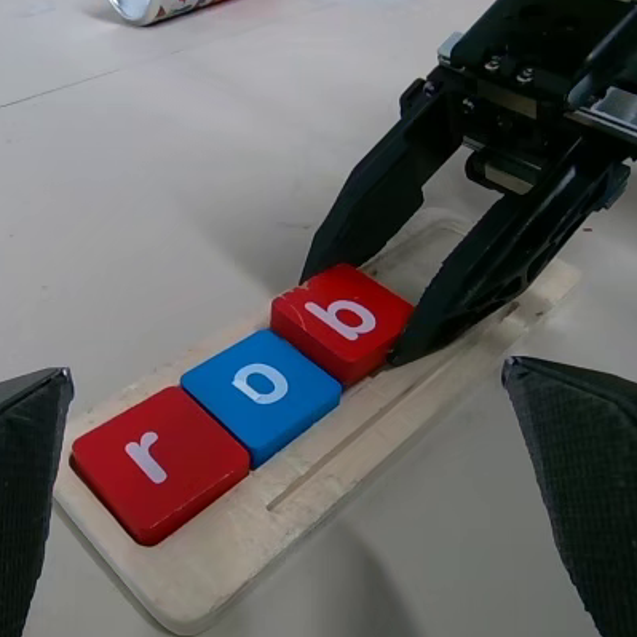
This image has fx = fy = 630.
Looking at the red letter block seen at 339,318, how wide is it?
About 0.032 metres

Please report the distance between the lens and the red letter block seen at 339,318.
About 0.172 metres

